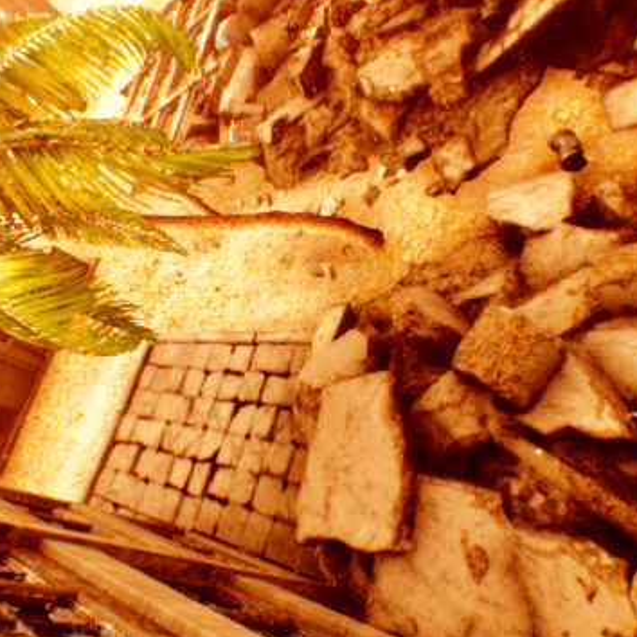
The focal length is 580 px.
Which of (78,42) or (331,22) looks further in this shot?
(331,22)

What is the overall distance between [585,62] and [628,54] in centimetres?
98

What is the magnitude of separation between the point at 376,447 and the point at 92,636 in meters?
5.16

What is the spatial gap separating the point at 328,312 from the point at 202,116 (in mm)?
13994

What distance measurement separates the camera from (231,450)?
14.7 metres

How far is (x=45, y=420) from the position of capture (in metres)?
22.7

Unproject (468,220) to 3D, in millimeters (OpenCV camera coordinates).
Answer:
(3466, -2280, 13236)

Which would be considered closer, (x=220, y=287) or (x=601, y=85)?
(x=601, y=85)

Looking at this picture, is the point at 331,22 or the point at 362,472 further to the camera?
the point at 331,22

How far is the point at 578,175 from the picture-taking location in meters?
11.9

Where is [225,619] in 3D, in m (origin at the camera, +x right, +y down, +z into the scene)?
(-0.83, 2.67, 5.21)

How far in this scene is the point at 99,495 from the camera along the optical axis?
57.0 ft

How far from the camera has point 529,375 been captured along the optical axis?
8270 mm

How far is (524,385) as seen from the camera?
327 inches

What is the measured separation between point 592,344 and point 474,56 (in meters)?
9.61

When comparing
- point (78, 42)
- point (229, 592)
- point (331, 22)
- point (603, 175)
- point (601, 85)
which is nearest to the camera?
point (229, 592)

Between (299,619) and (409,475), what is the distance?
2.82m

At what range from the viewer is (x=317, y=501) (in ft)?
33.4

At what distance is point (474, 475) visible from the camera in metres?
9.29

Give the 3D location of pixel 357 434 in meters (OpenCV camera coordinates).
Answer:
(0.65, 1.94, 9.78)

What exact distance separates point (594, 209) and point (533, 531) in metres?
6.45

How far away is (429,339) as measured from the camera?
10346 millimetres

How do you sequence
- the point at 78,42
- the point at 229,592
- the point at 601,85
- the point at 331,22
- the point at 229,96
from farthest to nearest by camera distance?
1. the point at 229,96
2. the point at 331,22
3. the point at 601,85
4. the point at 78,42
5. the point at 229,592
